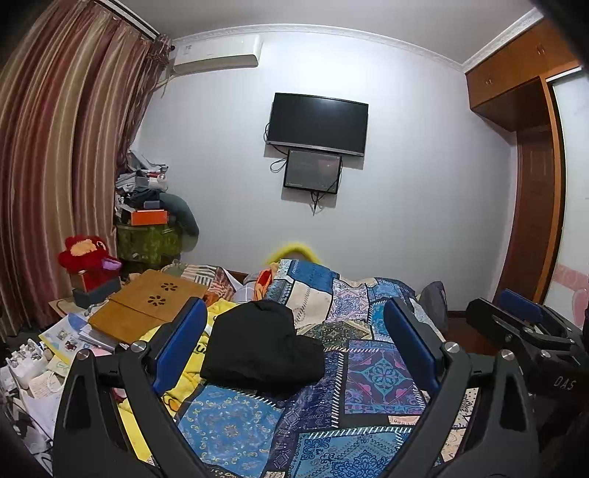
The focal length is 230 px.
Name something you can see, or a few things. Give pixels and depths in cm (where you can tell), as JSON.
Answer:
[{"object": "crumpled yellow garment", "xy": [194, 370], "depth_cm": 40.4}, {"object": "red plush toy", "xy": [87, 257]}, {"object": "wooden lap desk", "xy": [147, 305], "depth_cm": 67.1}, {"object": "blue patchwork quilt", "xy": [375, 371], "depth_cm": 43.9}, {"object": "smaller screen", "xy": [312, 171], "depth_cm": 156.8}, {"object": "television", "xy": [317, 123], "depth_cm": 150.3}]

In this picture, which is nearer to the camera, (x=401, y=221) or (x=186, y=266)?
(x=186, y=266)

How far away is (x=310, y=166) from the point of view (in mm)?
1563

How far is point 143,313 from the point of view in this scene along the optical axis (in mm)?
618

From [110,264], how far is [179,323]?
114.1 centimetres

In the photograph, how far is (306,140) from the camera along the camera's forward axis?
1.54 meters

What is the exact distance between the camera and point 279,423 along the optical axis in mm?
328

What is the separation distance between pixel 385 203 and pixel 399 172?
0.914 feet

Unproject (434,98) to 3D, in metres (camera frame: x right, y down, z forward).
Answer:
(1.233, -1.221, 1.418)

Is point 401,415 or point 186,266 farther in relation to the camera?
point 186,266

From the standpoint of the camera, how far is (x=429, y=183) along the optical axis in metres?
1.57

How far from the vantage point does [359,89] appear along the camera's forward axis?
1479mm

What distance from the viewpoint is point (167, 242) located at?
60.86 inches

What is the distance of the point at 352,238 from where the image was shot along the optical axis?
67.32 inches

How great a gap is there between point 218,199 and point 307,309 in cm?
127.6

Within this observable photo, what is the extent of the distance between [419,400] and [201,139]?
205.2cm

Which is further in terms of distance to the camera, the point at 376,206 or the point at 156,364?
the point at 376,206

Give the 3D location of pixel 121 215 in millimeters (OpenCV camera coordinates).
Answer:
(-1263, -161, 1295)
